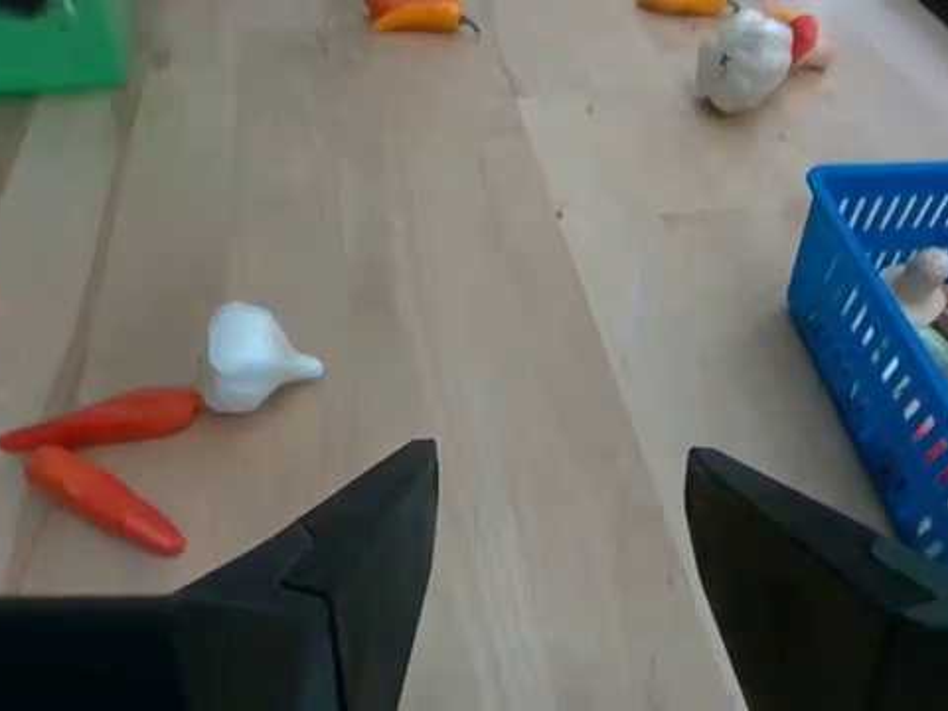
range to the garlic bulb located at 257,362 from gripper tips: 5.2 inches.
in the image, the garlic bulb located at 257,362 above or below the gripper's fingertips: Above.
